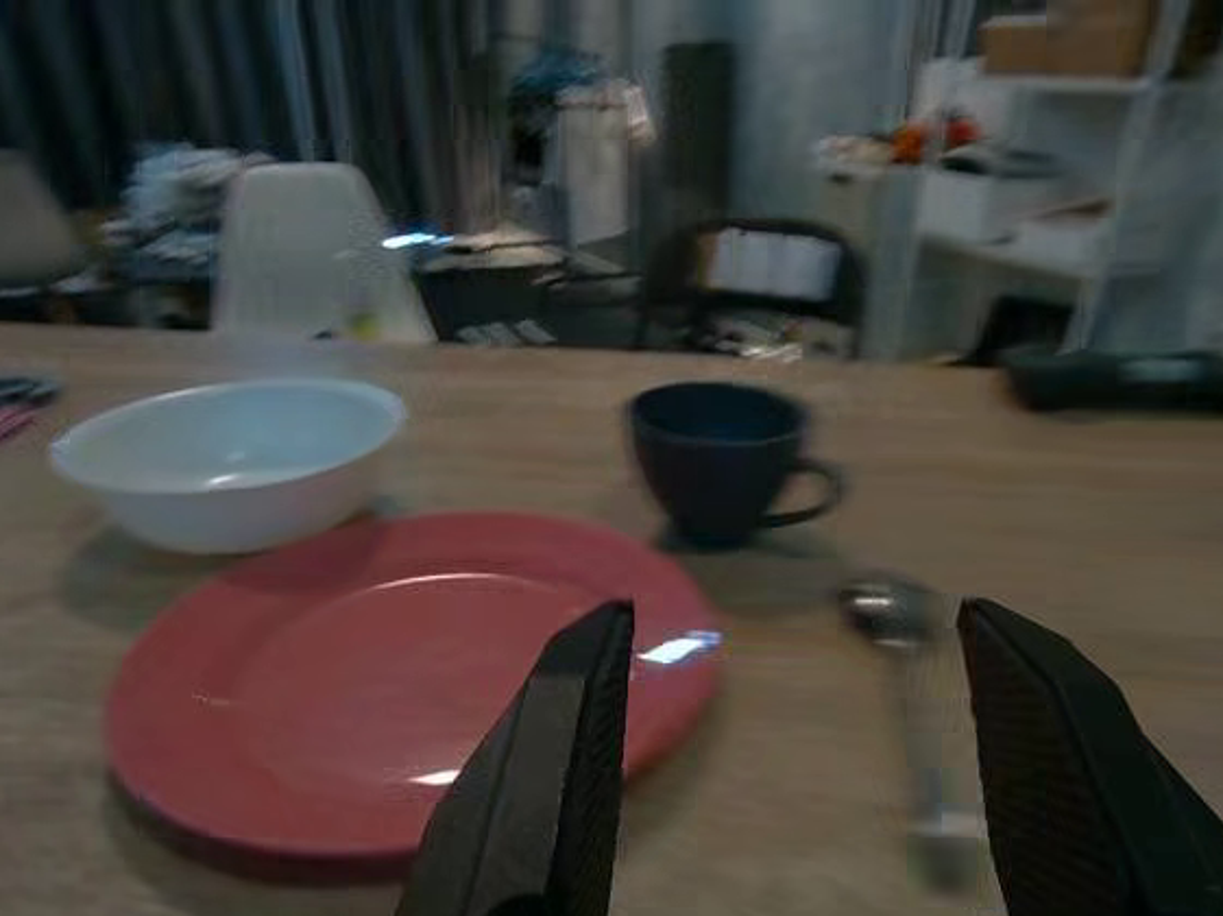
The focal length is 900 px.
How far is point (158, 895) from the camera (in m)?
0.25
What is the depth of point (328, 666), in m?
0.34
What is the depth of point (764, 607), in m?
0.39
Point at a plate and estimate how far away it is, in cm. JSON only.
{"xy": [297, 709], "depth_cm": 31.6}
